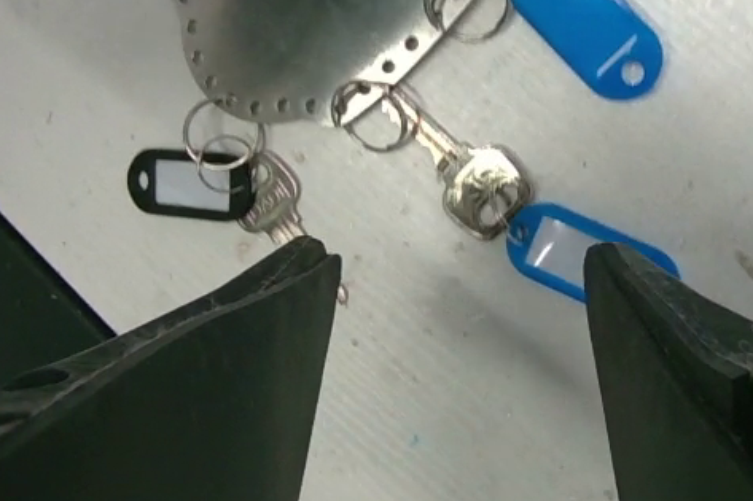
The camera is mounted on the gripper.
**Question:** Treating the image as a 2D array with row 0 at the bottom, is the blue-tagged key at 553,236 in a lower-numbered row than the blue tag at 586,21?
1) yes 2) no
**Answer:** 1) yes

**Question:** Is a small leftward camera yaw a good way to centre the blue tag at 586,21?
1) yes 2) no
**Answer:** 2) no

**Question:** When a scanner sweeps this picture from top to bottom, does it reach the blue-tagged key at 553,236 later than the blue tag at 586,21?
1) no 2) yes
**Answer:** 2) yes

